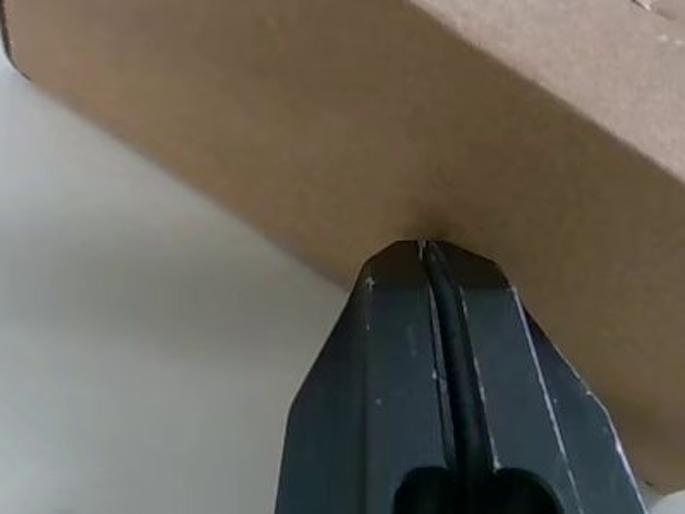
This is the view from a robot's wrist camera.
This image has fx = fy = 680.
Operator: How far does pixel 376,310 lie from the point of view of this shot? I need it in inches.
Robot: 2.8
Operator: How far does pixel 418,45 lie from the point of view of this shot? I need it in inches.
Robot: 2.8
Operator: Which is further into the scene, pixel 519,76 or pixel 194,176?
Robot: pixel 194,176
